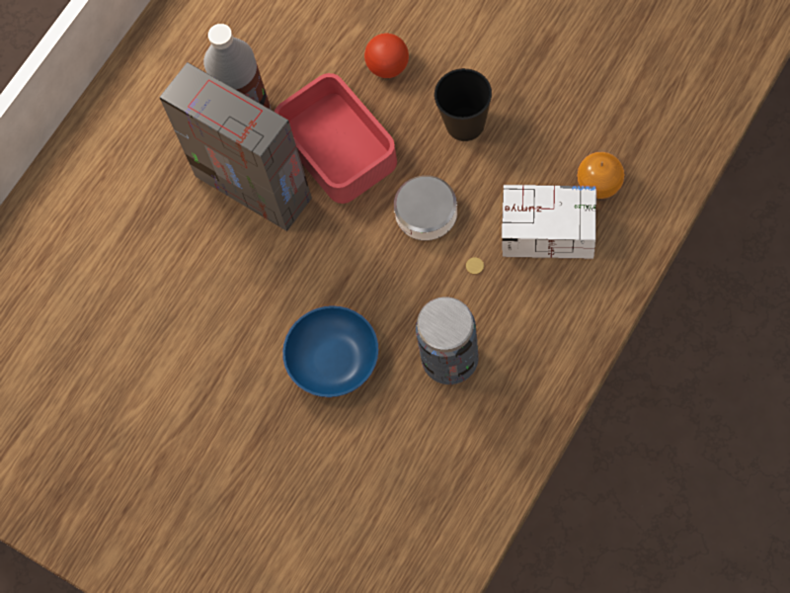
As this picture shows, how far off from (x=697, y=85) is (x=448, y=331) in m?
0.551

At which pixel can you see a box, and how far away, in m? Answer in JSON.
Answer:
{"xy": [237, 145], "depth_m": 1.916}

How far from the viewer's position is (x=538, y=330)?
6.646 feet

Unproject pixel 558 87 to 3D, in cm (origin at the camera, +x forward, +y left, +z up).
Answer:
(215.7, -23.0, 29.4)

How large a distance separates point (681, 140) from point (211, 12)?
2.321 feet

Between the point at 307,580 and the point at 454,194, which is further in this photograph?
the point at 454,194

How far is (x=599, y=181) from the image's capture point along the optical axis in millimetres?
2041

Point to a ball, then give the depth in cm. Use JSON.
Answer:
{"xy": [386, 55], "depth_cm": 213.1}

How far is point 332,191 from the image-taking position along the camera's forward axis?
2.088 metres

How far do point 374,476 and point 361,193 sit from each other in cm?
40.3

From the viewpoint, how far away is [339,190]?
2.078 metres

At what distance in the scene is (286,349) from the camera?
6.606 ft

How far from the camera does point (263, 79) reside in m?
2.200

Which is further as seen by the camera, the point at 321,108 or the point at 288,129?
the point at 321,108

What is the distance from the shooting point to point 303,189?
6.821 ft

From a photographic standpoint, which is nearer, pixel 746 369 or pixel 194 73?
pixel 194 73

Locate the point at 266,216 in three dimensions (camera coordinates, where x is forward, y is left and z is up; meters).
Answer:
(2.108, 0.177, 0.109)

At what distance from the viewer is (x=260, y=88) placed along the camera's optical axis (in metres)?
2.094

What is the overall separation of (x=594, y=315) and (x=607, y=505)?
26.69 inches
